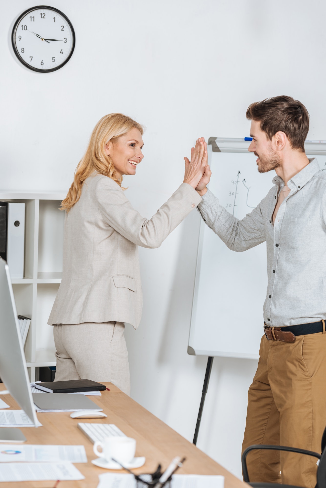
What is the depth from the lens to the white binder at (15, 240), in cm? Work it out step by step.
Edge pixels: (16, 202), (14, 278)
Physical size parallel to the image plane ≈ 28.0 cm
Size in the image = √((16 − 14)² + (278 − 202)²) = 76 px
Focal length ≈ 1290 px
Distance = focal length × physical size / size in the image = 1290 × 28.0 / 76 = 475.3 cm
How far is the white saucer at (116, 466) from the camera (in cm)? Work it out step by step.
Edge pixels: (91, 462), (145, 461)
Physical size parallel to the image plane ≈ 14.8 cm
Size in the image = √((145 − 91)² + (462 − 461)²) = 54 px
Distance = focal length × physical size / size in the image = 1290 × 14.8 / 54 = 353.6 cm
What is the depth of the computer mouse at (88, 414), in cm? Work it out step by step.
Edge pixels: (70, 414), (106, 414)
Physical size parallel to the image plane ≈ 10.7 cm
Size in the image = 106 − 70 = 36 px
Distance = focal length × physical size / size in the image = 1290 × 10.7 / 36 = 383.4 cm
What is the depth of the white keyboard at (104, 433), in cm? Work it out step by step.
Edge pixels: (84, 433), (126, 435)
Physical size parallel to the image plane ≈ 12.2 cm
Size in the image = √((126 − 84)² + (435 − 433)²) = 42 px
Distance = focal length × physical size / size in the image = 1290 × 12.2 / 42 = 374.7 cm
